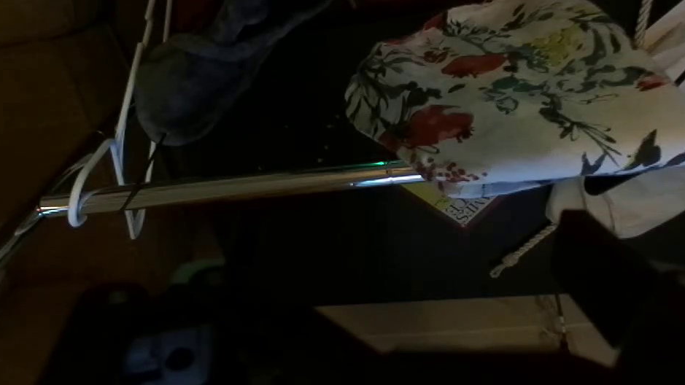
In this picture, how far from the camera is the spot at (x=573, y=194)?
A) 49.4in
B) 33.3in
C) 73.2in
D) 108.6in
B

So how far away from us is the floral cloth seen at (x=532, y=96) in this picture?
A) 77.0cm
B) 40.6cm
B

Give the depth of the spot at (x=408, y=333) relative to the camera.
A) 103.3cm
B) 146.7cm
B

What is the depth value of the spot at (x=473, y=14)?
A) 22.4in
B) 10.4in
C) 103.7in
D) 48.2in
A

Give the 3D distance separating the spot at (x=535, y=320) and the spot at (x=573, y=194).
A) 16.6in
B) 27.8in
B

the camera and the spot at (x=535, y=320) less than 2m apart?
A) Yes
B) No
A

